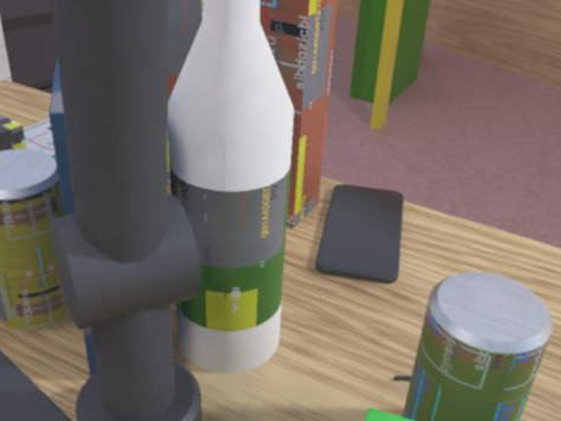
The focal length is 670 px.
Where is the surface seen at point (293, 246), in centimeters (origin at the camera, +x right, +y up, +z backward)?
(1.2, -3.3, -61.0)

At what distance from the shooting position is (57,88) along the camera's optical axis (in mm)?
382

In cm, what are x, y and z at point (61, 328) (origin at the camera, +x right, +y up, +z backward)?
(-16.5, -8.9, -50.4)

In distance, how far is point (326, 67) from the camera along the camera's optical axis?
58.8 cm

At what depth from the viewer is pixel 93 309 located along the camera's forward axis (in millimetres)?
324

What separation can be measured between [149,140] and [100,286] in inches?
3.16

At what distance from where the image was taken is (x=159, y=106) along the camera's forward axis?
28.3cm

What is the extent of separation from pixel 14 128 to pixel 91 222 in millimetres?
322

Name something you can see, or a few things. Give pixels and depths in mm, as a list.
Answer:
- can (17, 235): 450 mm
- bottle (231, 152): 380 mm
- phone (362, 234): 617 mm

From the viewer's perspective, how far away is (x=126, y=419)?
0.388 metres

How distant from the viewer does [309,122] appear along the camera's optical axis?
59.0cm

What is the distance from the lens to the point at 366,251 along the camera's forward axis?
595 mm

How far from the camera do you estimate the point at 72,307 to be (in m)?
0.343
